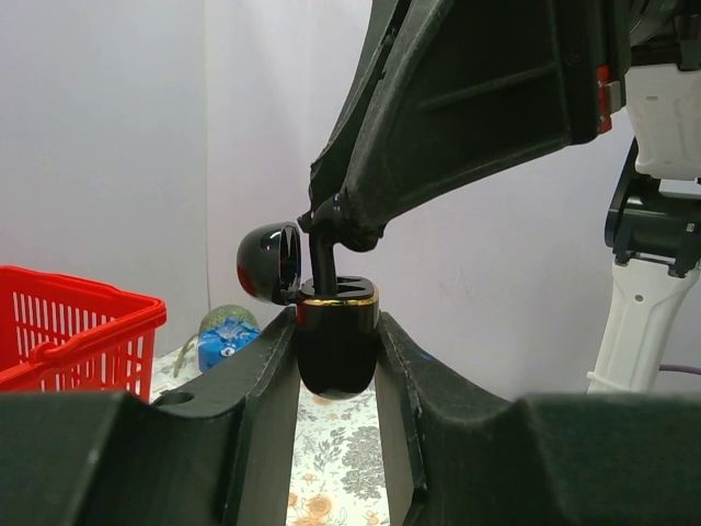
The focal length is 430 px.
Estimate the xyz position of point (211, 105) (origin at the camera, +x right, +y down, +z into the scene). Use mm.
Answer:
(-277, -343, 910)

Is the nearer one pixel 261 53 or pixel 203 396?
pixel 203 396

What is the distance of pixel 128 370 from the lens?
47.3 cm

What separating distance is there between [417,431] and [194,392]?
0.040 meters

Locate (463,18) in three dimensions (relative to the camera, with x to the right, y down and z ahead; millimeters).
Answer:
(34, -69, 118)

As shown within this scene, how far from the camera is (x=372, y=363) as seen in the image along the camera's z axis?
0.130 meters

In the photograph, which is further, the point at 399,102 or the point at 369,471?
the point at 369,471

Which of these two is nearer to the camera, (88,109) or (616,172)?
(616,172)

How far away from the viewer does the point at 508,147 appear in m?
0.128

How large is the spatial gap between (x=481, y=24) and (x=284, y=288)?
0.092m

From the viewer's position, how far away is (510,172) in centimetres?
70.4

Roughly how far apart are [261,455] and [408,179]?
7.6cm

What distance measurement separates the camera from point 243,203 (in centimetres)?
93.3

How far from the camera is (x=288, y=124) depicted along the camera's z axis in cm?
84.7

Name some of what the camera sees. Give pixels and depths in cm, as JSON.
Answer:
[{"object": "bud", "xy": [321, 261], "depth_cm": 12.4}, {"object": "open case", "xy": [340, 318], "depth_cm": 12.1}]

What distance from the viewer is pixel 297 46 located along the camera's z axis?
803 millimetres

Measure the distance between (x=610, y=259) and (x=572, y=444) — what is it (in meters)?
0.759

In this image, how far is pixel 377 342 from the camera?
0.394ft
